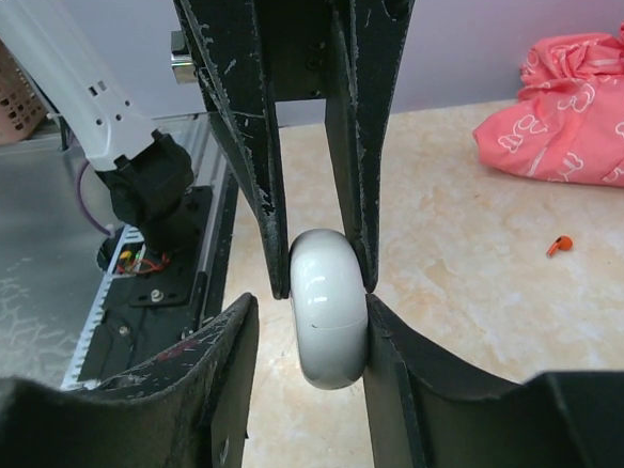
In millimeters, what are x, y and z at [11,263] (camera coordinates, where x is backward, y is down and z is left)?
(-555, 39, 397)

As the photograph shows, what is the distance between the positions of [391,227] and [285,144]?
0.24 meters

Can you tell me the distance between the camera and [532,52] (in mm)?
608

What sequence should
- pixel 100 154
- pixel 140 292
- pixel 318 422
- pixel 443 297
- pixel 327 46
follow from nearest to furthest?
pixel 327 46 < pixel 318 422 < pixel 100 154 < pixel 443 297 < pixel 140 292

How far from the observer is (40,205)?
635 mm

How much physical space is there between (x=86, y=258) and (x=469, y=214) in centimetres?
49.0

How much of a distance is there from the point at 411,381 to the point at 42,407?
2.25 inches

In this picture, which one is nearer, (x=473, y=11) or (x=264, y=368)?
(x=264, y=368)

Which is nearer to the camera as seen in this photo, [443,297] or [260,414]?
[260,414]

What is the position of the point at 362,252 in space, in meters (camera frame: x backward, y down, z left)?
(-0.123, 0.006, -0.015)

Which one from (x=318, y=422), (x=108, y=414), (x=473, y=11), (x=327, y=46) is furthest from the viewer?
(x=473, y=11)

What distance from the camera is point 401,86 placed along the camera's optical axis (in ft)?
2.33

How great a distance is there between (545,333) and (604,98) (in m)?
0.29

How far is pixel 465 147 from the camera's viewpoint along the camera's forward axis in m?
0.60

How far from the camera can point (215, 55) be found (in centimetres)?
10.1

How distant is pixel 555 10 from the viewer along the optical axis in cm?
62.8

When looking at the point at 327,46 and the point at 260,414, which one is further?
the point at 260,414

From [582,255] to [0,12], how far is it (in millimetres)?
585

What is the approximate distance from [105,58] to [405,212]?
1.778ft

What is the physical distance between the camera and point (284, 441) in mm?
360

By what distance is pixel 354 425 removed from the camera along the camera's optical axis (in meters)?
0.36

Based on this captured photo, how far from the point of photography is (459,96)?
72.3 cm

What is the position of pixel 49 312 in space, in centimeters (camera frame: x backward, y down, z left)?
(-49.0, 9.2, 30.7)
